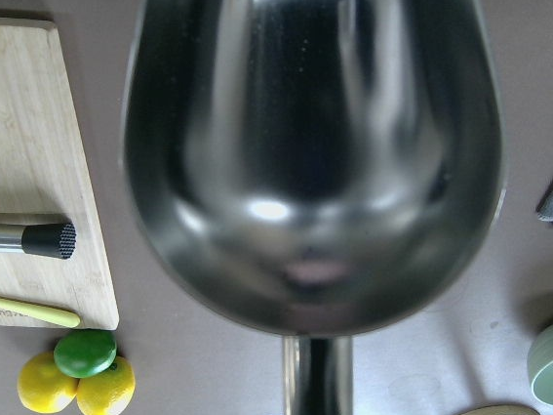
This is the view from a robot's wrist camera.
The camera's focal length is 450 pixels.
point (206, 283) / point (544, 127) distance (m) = 0.34
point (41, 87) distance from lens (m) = 0.32
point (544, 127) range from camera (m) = 0.36
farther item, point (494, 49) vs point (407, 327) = point (407, 327)
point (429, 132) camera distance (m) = 0.14
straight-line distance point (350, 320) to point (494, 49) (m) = 0.28
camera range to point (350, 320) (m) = 0.12
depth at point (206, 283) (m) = 0.13
